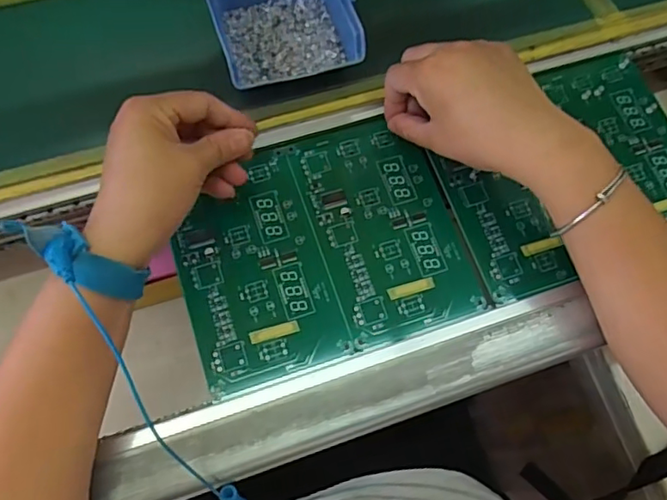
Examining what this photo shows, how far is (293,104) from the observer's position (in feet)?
1.468

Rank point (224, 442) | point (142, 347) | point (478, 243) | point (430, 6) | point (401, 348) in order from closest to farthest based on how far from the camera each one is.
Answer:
point (224, 442)
point (401, 348)
point (478, 243)
point (142, 347)
point (430, 6)

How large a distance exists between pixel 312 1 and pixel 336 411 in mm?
330

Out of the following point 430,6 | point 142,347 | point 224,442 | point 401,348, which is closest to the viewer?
point 224,442

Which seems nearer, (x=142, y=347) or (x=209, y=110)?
(x=209, y=110)

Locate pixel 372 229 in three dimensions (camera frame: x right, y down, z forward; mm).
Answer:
(29, -15, 423)

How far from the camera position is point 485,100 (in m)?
0.361

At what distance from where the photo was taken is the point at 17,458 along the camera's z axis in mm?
282

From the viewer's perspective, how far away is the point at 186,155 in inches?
13.40

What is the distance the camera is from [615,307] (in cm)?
37.0

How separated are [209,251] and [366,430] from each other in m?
0.167

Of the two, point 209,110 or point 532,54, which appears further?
point 532,54

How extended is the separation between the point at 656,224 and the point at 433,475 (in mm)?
302

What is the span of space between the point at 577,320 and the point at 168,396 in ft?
1.087

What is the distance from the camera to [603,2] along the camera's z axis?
0.507 metres

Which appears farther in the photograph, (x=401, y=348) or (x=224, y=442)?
(x=401, y=348)

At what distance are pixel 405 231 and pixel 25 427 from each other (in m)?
0.275

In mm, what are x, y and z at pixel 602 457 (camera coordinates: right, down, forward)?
(321, 248, 678)

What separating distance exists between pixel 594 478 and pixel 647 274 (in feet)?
1.541

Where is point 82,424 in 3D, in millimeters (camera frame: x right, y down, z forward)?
(-139, 97, 309)

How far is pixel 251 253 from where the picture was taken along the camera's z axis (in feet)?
1.347

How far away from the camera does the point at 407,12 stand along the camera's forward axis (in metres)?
0.557

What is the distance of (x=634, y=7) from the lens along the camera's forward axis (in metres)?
0.512
